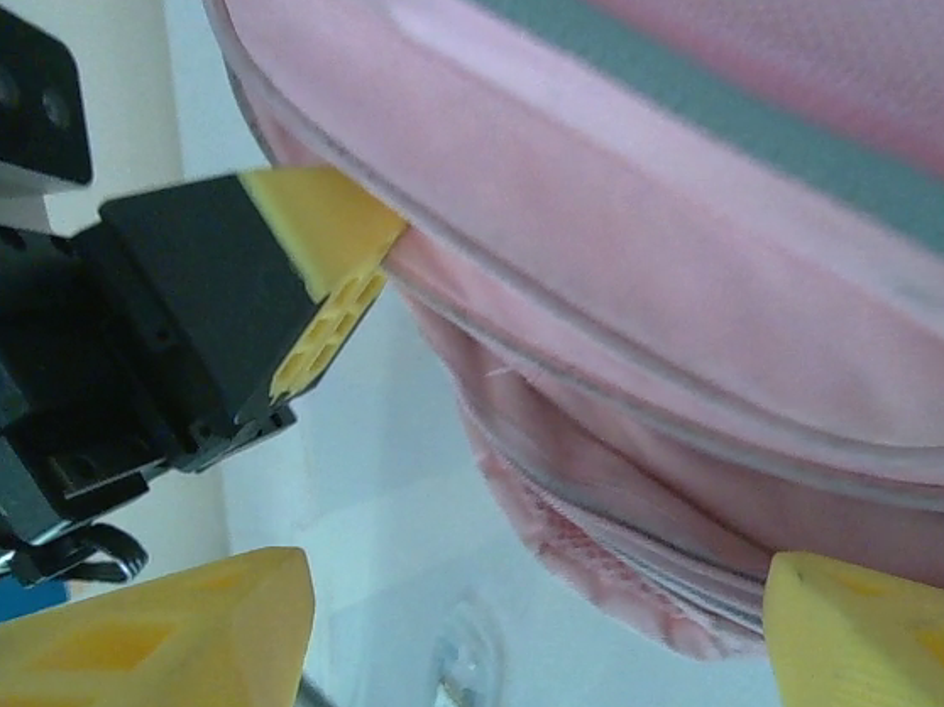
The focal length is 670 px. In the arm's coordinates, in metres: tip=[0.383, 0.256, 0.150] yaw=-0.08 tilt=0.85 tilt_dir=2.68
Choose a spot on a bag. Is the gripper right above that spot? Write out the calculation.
Bag: at (733, 263)
Where the gripper would land: (763, 467)
Error right in the image ≈ 0.004 m
Error up in the image ≈ 0.043 m
Image right, in the arm's axes = (cos(yaw), sin(yaw)) = (cos(-0.08), sin(-0.08)) = (0.997, -0.080)
Image up, in the arm's axes = (-sin(yaw), cos(yaw)) = (0.080, 0.997)
Move = error right × image right + error up × image up = 0.004 × (0.997, -0.080) + 0.043 × (0.080, 0.997) = (0.007, 0.043) m
Target = tip + move = (0.383, 0.256) + (0.007, 0.043) = (0.390, 0.299) m
Distance to move = √(0.007² + 0.043²) = 0.044 m
Lined up (within 0.02 m)? 0.044 ≥ 0.02, so no
